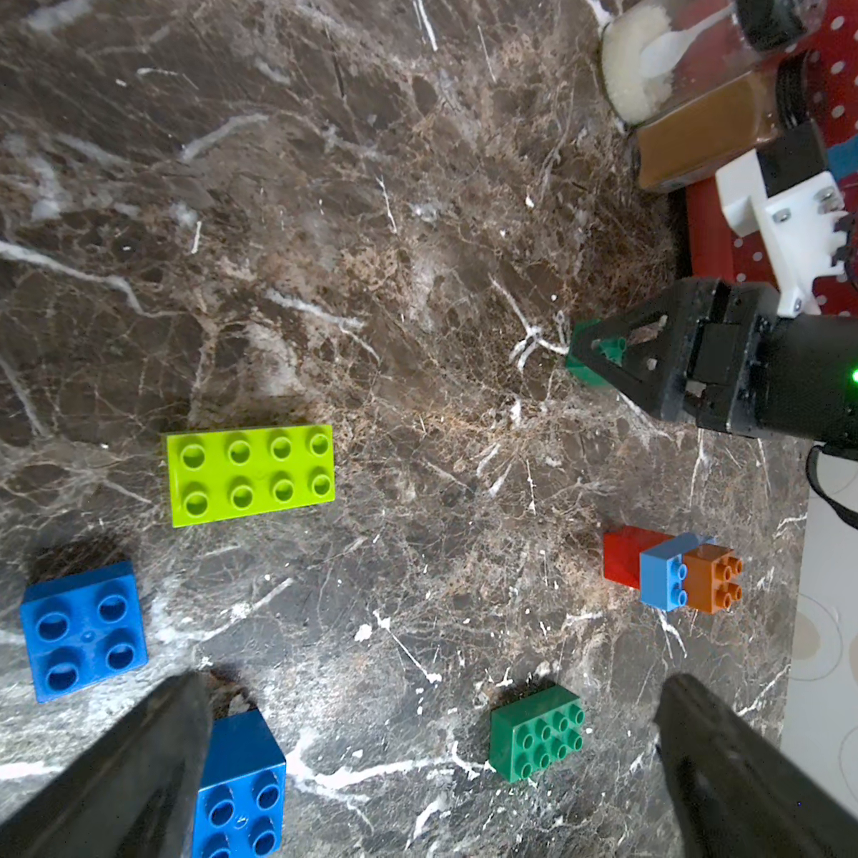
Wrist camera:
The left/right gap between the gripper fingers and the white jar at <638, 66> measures 14.2 cm to the right.
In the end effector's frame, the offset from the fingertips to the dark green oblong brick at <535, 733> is 6.7 cm to the right, 19.9 cm down and 12.1 cm forward.
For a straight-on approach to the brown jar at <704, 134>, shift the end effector 18.5 cm to the right and 10.7 cm up.
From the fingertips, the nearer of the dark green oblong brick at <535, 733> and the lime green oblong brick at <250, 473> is the lime green oblong brick.
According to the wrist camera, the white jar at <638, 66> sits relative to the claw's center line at 14.5 cm up.
